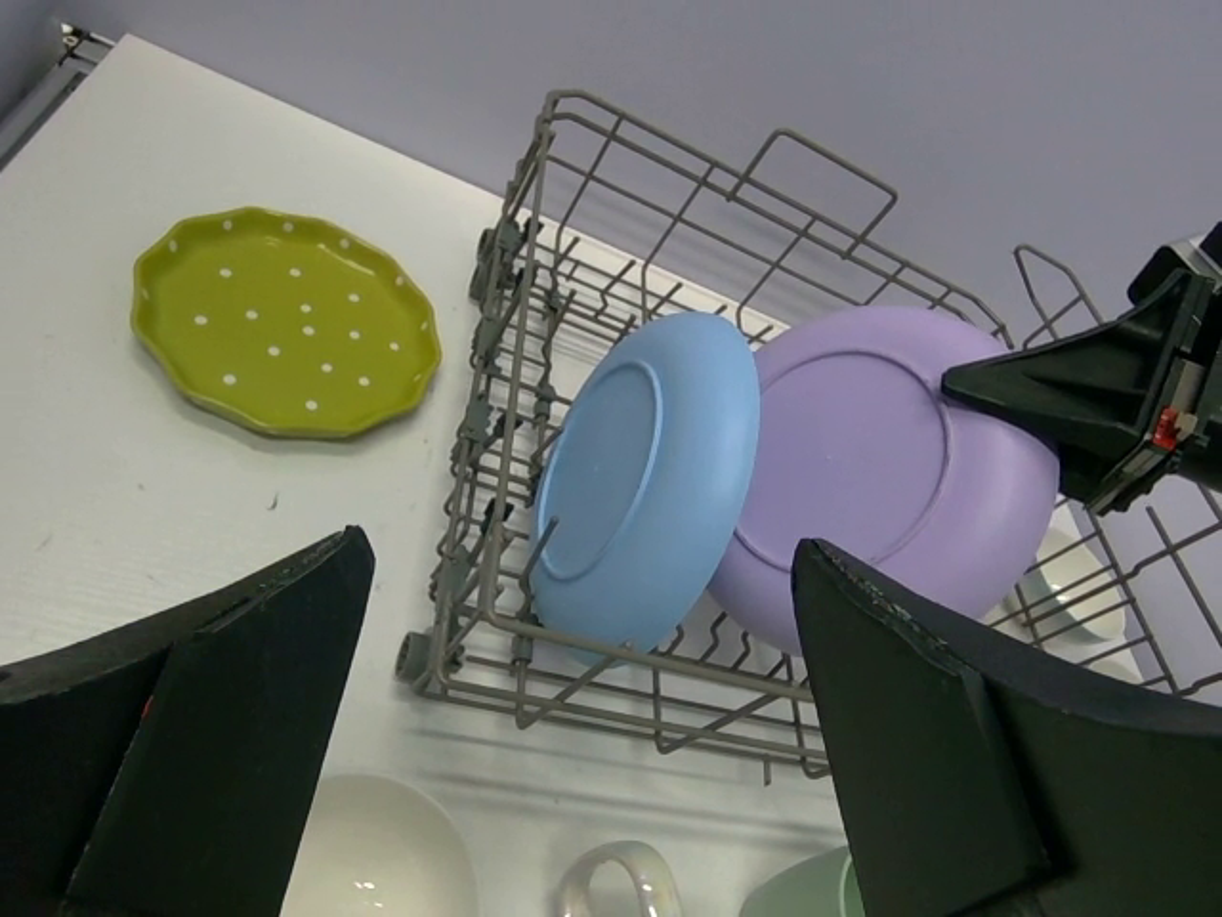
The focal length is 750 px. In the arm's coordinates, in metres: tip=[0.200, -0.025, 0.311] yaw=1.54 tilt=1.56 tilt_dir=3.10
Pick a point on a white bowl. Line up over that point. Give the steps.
White bowl: pixel (379, 851)
Spot straight below the gripper: (299, 843)
Gap right in the image ~ 0.032 m
Gap up in the image ~ -0.005 m
Image right, in the arm's axes = (cos(yaw), sin(yaw)) = (cos(1.54), sin(1.54)) = (0.031, 1.000)
Image up, in the arm's axes = (-sin(yaw), cos(yaw)) = (-1.000, 0.031)
Move = gap right * image right + gap up * image up = 0.032 * (0.031, 1.000) + (-0.005) * (-1.000, 0.031) = (0.006, 0.032) m
Goal = tip + move = (0.200, -0.025) + (0.006, 0.032) = (0.206, 0.007) m
Distance to move = sqrt(0.006**2 + 0.032**2) = 0.033 m
Lined up to begin with (within 0.02 m)? 0.033 >= 0.02, so no
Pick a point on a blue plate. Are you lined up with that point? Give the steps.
Blue plate: pixel (642, 491)
Spot straight below the gripper: (299, 843)
Gap right in the image ~ 0.087 m
Gap up in the image ~ 0.125 m
Image right, in the arm's axes = (cos(yaw), sin(yaw)) = (cos(1.54), sin(1.54)) = (0.031, 1.000)
Image up, in the arm's axes = (-sin(yaw), cos(yaw)) = (-1.000, 0.031)
Move = gap right * image right + gap up * image up = 0.087 * (0.031, 1.000) + 0.125 * (-1.000, 0.031) = (-0.122, 0.091) m
Goal = tip + move = (0.200, -0.025) + (-0.122, 0.091) = (0.078, 0.066) m
Distance to move = sqrt((-0.122)**2 + 0.091**2) = 0.152 m
Lined up (within 0.02 m)? 0.152 >= 0.02, so no
